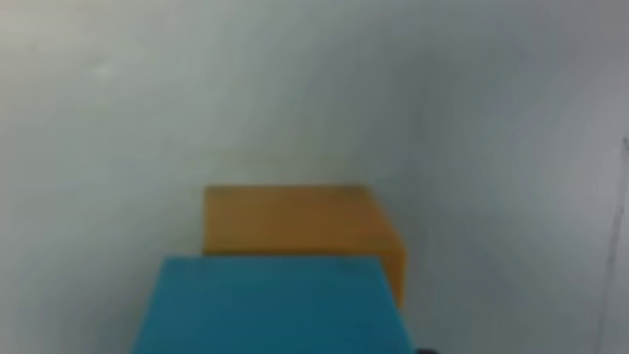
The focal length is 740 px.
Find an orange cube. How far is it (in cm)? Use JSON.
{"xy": [249, 221], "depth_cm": 15.7}
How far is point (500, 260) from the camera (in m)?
0.186
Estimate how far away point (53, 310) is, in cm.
17.6
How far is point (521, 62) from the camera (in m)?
0.172
